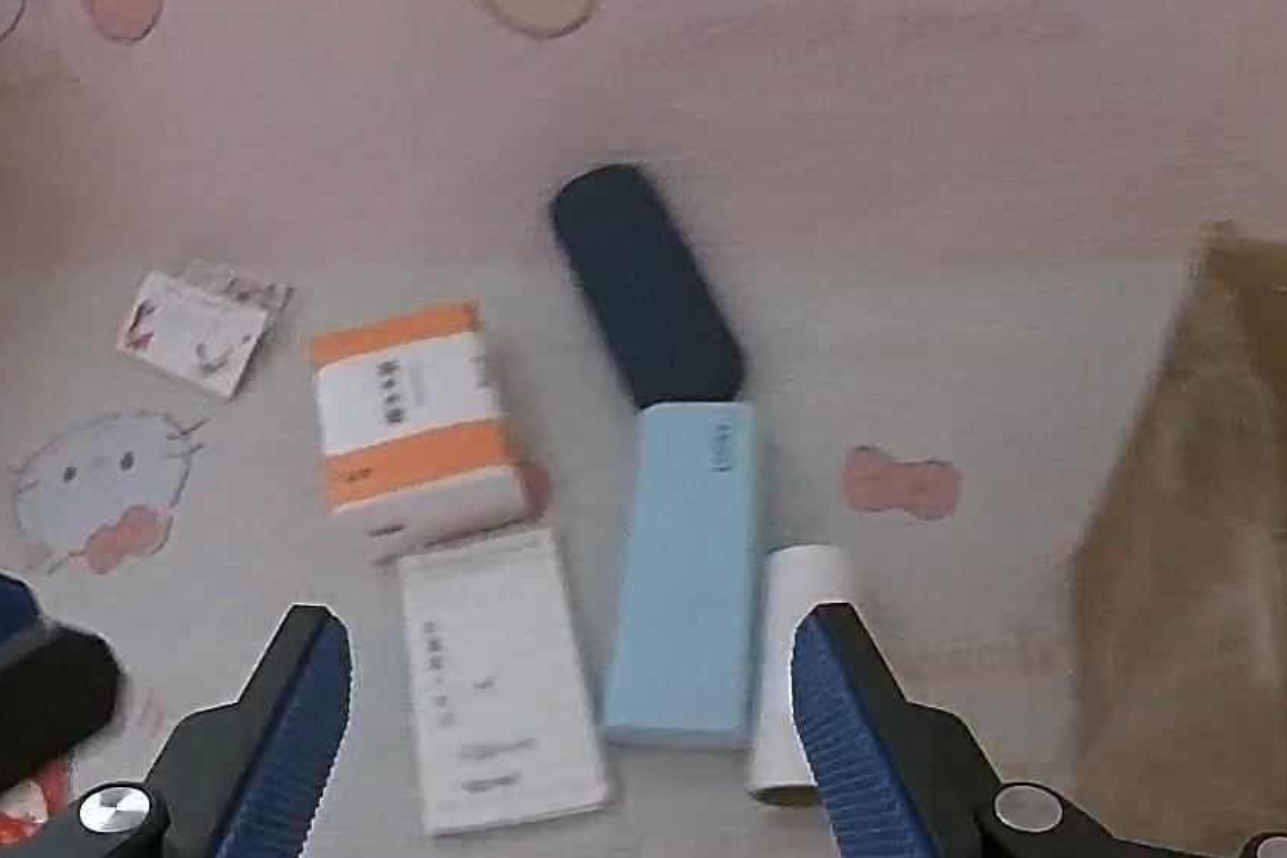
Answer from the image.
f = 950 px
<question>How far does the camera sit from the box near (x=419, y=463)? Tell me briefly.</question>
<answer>The distance between the lens and the box near (x=419, y=463) is 414 mm.</answer>
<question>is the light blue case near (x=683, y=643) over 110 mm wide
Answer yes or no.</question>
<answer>no</answer>
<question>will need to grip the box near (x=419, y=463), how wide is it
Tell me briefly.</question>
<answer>From the image, the width of the box near (x=419, y=463) is estimated at 85 mm.</answer>
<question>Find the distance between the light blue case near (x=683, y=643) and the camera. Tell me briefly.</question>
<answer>In camera coordinates, the light blue case near (x=683, y=643) has a depth of 364 mm.</answer>
